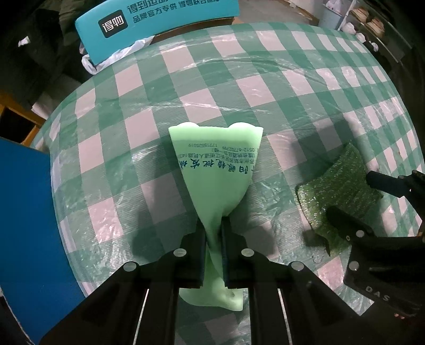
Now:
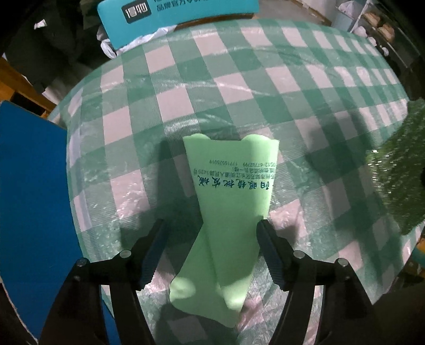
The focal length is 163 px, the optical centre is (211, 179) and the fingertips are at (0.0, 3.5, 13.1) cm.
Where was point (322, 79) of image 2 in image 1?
[301, 85]
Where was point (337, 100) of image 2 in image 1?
[318, 107]
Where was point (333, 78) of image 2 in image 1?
[314, 83]
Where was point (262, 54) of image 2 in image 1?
[233, 64]
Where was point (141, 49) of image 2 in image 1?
[111, 70]
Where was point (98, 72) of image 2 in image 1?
[73, 96]
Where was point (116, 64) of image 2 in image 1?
[89, 87]
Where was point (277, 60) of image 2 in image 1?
[249, 69]
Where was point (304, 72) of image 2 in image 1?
[280, 79]
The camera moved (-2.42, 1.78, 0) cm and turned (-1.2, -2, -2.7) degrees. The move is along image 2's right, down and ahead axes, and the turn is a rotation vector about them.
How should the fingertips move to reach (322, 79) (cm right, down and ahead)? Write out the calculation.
Match in image 1: (301, 85)
Lens distortion: too large to triangulate
Depth ≈ 13.9 cm
Right of the camera ≈ 13.8 cm
Down from the camera ≈ -12.5 cm
Offset = (right, down, depth) - fingertips = (13.8, -12.5, 13.9) - (0.0, 3.5, 13.1) = (13.8, -16.0, 0.8) cm
Is that point where the fingertips would close? no
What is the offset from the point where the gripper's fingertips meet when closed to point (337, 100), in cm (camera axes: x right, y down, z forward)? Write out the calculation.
Match in image 1: (318, 107)
Lens distortion: too large to triangulate
Depth ≈ 13.7 cm
Right of the camera ≈ 15.4 cm
Down from the camera ≈ -9.6 cm
Offset = (right, down, depth) - fingertips = (15.4, -9.6, 13.7) - (0.0, 3.5, 13.1) = (15.4, -13.1, 0.6) cm
Is that point where the fingertips would close? no
